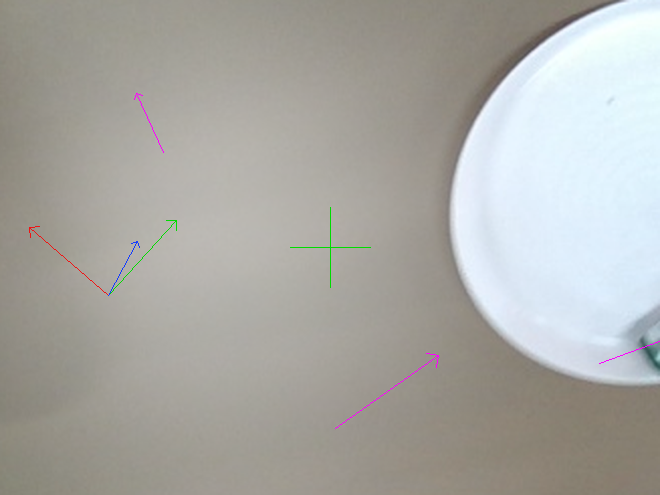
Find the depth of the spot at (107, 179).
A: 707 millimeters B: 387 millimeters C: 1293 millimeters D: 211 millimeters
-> B
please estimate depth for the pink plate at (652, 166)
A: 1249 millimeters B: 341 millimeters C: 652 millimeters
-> B
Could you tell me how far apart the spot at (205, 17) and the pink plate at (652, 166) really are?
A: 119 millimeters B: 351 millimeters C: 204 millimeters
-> C
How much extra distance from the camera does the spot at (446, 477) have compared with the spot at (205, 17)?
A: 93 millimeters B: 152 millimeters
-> A
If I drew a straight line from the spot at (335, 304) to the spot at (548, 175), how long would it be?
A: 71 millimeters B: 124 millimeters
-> B
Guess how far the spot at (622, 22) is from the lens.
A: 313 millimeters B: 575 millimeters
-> A
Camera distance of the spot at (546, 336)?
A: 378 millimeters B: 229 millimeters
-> A
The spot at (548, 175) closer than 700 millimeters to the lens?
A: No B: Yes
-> B
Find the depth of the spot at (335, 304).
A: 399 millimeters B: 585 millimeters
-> A
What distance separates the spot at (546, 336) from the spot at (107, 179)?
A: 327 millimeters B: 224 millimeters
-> B
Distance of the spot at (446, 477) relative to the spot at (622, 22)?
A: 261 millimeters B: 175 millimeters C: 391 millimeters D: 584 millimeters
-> A
